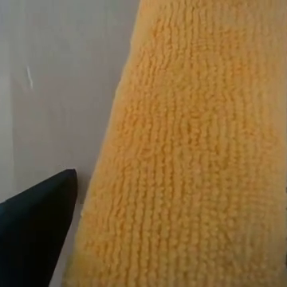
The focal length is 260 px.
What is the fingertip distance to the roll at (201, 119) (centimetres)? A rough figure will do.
approx. 4 cm

